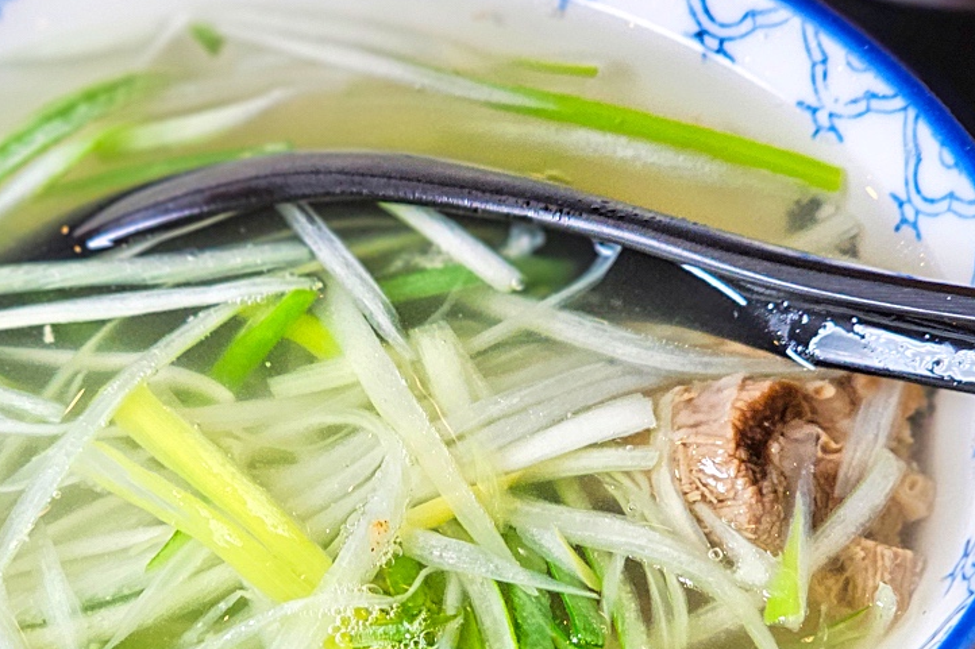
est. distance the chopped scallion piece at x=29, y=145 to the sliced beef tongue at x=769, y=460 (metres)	0.097
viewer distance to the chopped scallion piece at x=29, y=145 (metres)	0.252
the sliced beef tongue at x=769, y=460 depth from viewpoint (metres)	0.210
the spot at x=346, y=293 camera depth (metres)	0.227
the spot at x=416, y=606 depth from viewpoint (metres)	0.199
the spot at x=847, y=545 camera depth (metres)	0.210
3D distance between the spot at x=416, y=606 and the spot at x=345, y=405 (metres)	0.027
